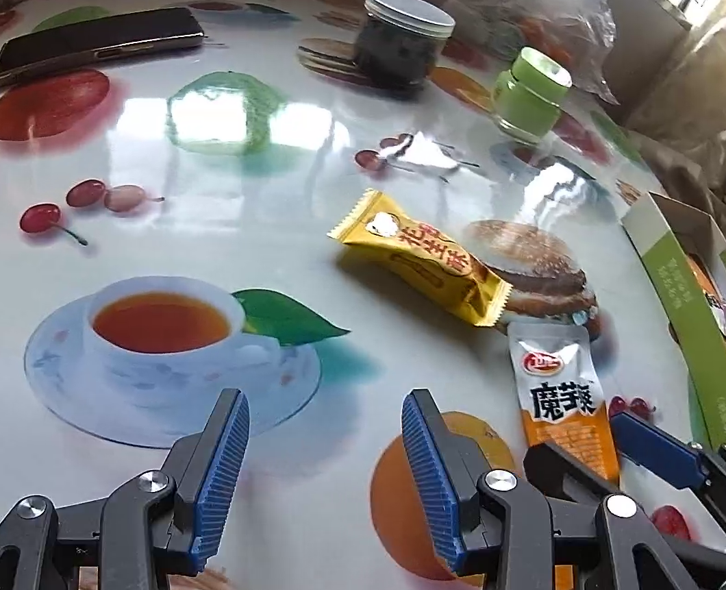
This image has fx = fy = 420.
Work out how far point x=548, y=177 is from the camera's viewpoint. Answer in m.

0.29 meters

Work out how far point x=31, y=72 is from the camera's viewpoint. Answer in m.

0.19 meters

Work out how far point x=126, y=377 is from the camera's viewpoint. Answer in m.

0.13 meters

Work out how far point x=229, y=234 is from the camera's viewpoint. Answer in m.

0.17 meters

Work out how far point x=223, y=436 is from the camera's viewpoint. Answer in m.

0.09 meters

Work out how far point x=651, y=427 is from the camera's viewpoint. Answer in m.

0.16 meters

